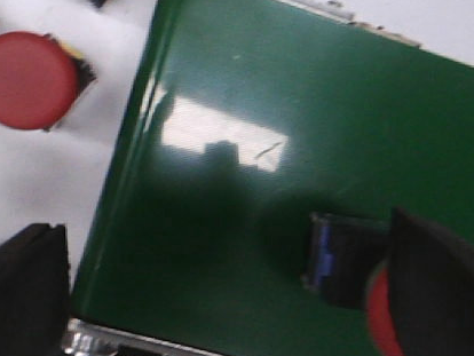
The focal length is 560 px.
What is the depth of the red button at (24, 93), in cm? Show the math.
Actual size ~ 3.7 cm
Opposite edges: (24, 32), (24, 128)
Size in the image = 128 - 32 = 96 px
Distance from the camera = focal length * actual size / size in the image = 560 * 3.7 / 96 = 21.6 cm
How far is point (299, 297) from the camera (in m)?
0.237
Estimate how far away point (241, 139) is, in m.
0.231
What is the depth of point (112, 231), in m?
0.224
